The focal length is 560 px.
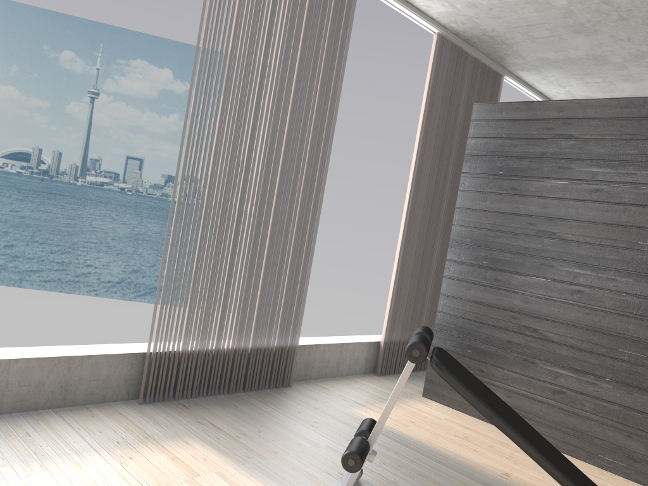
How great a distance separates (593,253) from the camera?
334 cm

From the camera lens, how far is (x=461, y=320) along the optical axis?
391 centimetres

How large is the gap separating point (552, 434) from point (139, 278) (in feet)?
99.8

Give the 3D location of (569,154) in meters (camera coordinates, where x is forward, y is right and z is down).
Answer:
(3.50, 1.53, -0.55)

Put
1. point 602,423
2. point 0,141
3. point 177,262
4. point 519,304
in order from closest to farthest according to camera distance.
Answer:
point 177,262
point 602,423
point 519,304
point 0,141

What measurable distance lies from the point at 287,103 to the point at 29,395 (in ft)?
6.87

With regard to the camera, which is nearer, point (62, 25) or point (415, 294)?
point (415, 294)

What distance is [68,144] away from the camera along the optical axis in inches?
1182

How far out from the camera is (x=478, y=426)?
3.59 meters

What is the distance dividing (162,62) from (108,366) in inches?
1220

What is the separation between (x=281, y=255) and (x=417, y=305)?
161cm

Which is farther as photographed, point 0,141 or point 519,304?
point 0,141

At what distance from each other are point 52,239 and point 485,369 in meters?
30.7

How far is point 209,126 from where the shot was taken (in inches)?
120

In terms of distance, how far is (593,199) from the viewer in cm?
337

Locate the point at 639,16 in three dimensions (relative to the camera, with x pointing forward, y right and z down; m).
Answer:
(3.61, 2.03, -1.45)

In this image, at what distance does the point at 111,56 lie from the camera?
30.2 meters

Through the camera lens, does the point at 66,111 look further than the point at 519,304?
Yes

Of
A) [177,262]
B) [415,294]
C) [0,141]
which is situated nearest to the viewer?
[177,262]

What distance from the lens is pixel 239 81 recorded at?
3.14m

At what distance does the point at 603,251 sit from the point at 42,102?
31.9m

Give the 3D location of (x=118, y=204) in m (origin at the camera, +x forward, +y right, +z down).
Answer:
(30.91, -11.35, -2.14)

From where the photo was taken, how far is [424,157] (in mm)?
4449
